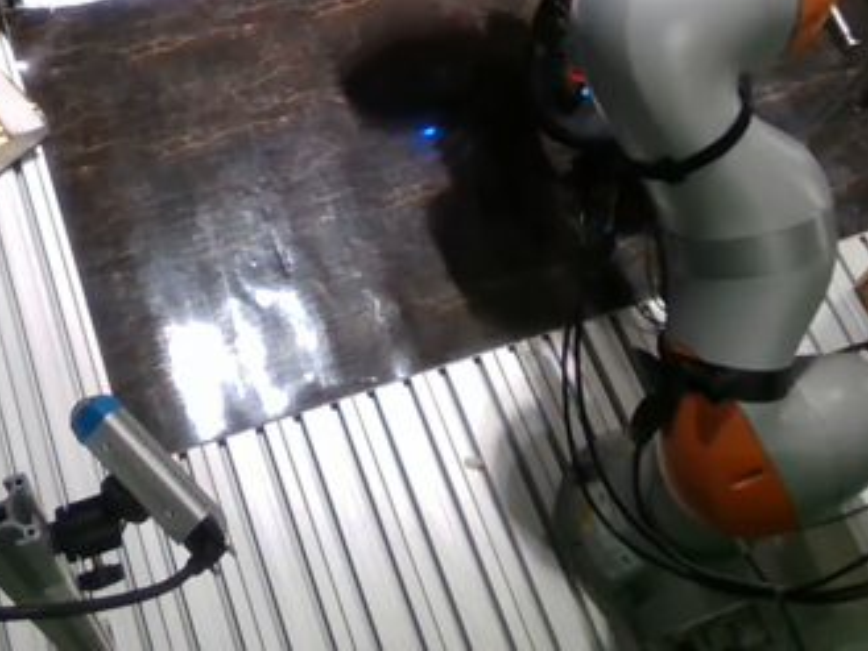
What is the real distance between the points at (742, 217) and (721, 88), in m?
0.103
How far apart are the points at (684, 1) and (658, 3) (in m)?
0.019
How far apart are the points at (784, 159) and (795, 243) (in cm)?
6.6
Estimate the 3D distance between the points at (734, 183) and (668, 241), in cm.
8.8
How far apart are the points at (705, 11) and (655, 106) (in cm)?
7.8
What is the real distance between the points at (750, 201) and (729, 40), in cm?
12.6
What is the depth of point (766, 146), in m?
0.913
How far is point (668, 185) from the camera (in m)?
0.939
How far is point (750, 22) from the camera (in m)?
0.882
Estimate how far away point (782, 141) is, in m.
0.924
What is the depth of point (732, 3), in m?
0.873
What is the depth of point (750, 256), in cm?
92.7
